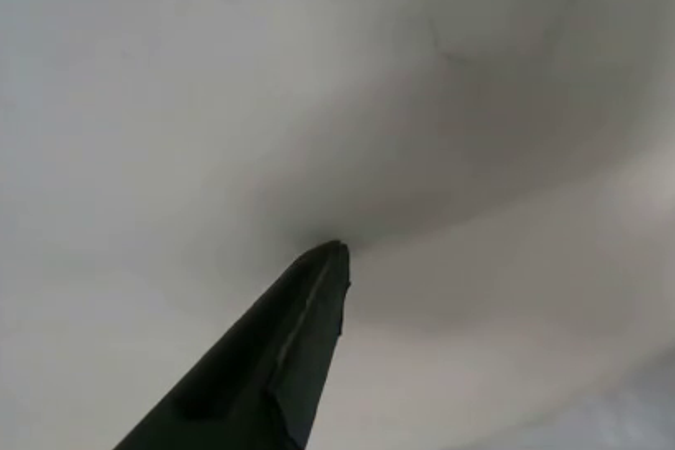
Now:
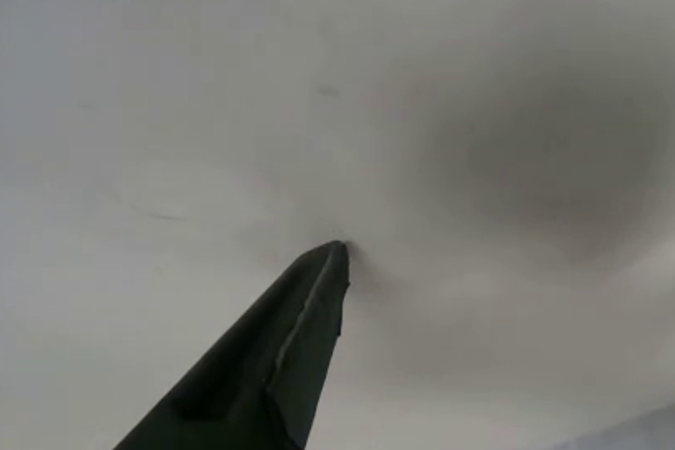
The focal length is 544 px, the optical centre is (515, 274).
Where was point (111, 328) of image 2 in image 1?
out of view
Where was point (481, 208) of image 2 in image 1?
out of view
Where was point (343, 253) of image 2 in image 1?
on the gripper
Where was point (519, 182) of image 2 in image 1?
out of view
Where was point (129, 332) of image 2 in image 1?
out of view
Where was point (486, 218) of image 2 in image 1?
out of view
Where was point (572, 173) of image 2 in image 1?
out of view
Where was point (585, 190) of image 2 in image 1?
out of view
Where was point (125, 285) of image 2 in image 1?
out of view
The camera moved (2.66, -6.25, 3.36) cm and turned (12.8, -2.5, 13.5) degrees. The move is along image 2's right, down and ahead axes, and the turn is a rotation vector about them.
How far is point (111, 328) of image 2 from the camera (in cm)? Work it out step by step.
In image 1: out of view, so can't triangulate
Depth by eye ≈ 16.4 cm
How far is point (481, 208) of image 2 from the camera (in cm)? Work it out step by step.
In image 1: out of view, so can't triangulate
Depth by eye ≈ 15.4 cm
